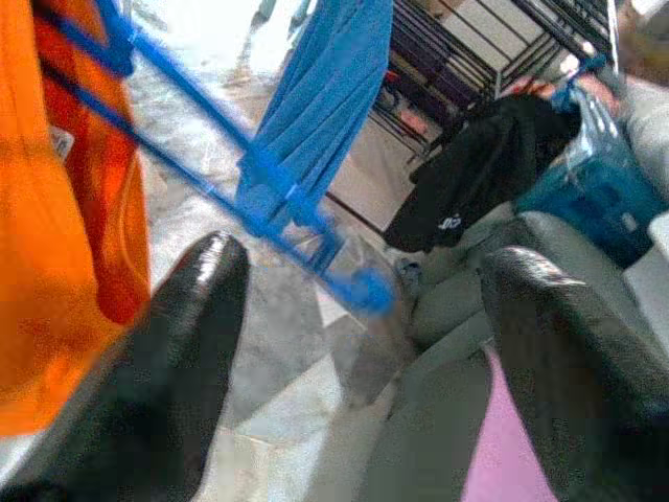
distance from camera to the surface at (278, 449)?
around 890 millimeters
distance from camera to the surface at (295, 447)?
around 909 millimeters
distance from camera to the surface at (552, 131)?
around 772 millimeters
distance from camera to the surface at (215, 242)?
around 91 millimeters
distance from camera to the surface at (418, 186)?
around 822 millimeters
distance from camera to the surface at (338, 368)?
around 1065 millimeters
